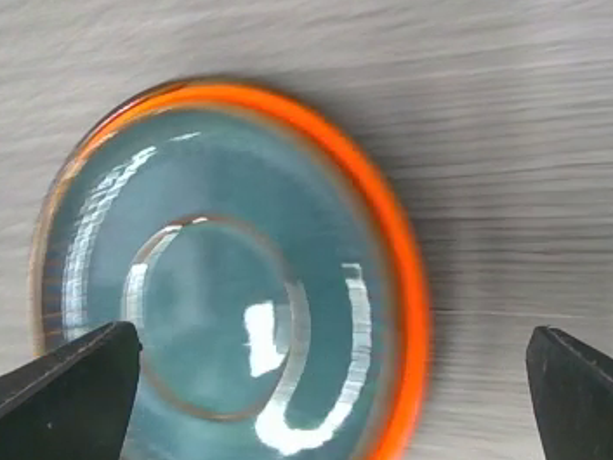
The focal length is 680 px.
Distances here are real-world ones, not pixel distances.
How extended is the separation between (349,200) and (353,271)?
0.071 ft

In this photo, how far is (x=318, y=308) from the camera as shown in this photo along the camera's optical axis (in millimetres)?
211

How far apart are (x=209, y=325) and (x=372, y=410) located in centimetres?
6.3

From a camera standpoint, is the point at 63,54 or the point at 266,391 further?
the point at 63,54

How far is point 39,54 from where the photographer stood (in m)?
0.288

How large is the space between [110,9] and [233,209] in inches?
4.16

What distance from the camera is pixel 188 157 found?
22.9 cm

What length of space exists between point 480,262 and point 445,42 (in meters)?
0.071

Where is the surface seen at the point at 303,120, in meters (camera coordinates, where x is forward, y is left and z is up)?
(0.219, 0.001, 0.035)

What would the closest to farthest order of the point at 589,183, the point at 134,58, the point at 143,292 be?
the point at 589,183 < the point at 143,292 < the point at 134,58

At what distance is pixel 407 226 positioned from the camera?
8.78 inches

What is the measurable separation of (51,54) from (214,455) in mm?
174

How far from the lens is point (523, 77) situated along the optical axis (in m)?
0.206

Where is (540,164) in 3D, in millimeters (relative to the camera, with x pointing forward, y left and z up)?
(204, -71, 20)

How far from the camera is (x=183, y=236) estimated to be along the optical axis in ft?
0.766

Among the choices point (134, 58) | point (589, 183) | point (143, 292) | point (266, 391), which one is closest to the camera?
point (589, 183)

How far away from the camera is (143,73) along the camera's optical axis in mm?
266

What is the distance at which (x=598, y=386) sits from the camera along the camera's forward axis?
0.348 feet

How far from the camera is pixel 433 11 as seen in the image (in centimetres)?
21.7

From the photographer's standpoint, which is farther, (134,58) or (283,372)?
(134,58)

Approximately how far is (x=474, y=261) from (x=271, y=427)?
85 mm

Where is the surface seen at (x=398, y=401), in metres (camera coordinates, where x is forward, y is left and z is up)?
(0.208, -0.029, -0.053)

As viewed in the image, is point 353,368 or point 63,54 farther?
point 63,54
